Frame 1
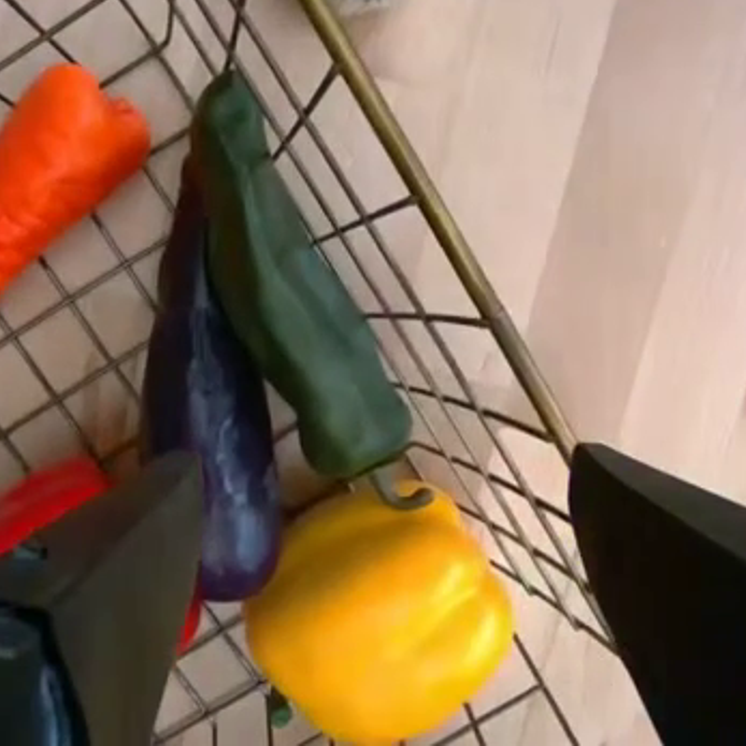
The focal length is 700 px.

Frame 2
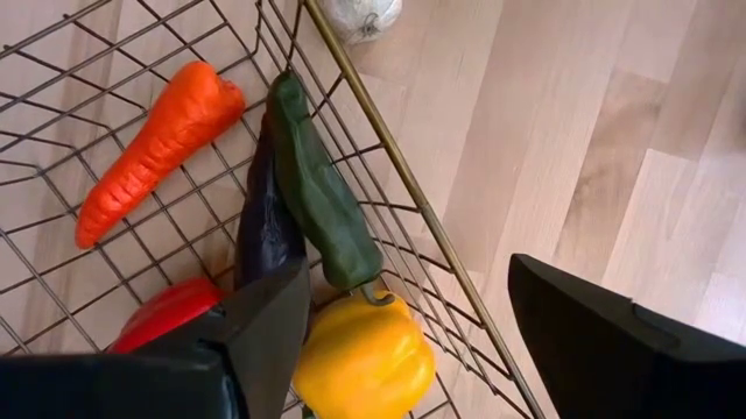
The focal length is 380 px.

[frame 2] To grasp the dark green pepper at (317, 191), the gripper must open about 3.3 cm.
